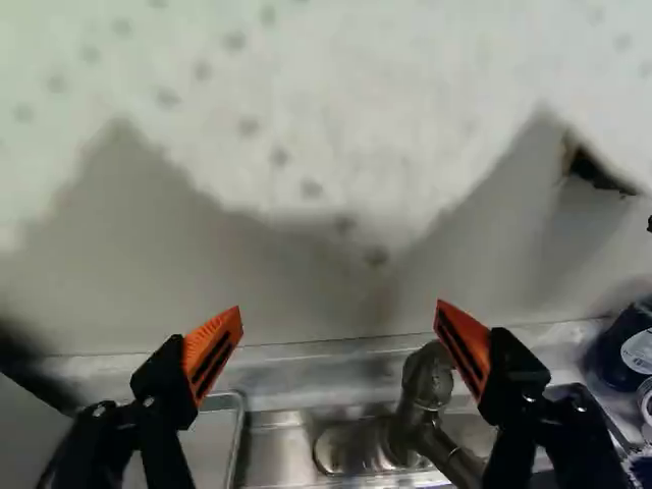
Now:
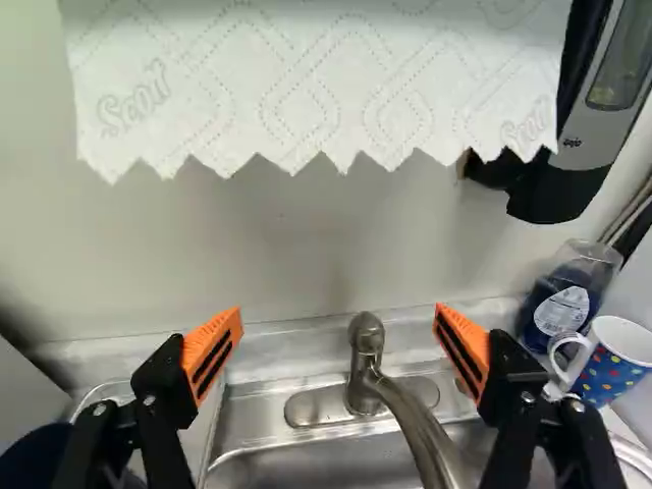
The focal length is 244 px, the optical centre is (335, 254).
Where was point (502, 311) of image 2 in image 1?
[578, 339]
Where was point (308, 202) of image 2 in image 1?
[354, 204]
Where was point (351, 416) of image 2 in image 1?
[393, 466]
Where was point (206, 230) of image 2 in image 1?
[221, 239]
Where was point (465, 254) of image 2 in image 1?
[546, 271]
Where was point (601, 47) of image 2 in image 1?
out of view
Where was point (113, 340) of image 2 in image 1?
[118, 358]
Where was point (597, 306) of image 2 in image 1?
out of view
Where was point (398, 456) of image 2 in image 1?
out of view
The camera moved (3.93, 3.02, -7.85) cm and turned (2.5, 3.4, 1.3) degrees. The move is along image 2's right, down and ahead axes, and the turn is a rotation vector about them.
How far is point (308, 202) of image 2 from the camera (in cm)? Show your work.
Match in image 1: (354, 204)
Lens distortion: small
Corrected for the turn = (354, 204) rotated by (-2.5, -3.4, -1.3) degrees = (338, 215)
Shift in x = 338 - 308 = 30 px
Pixels from centre = 338 - 335 = 3 px
Depth = (focal length · move right - pixels from centre · move ahead) / shift = (244 · 3.93 - 3 · (-7.85)) / 30 = (958.92 - (-23.55)) / 30 = 982.47 / 30 = 32.7 cm
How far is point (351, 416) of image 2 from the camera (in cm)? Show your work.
Match in image 1: (393, 466)
Lens distortion: small
Corrected for the turn = (393, 466) rotated by (-2.5, -3.4, -1.3) degrees = (385, 481)
Shift in y = 481 - 416 = 65 px
Pixels from centre = 481 - 254 = 227 px
Depth = (focal length · move down - pixels from centre · move ahead) / shift = (244 · 3.02 - 227 · (-7.85)) / 65 = (736.88 - (-1781.95)) / 65 = 2518.83 / 65 = 38.8 cm
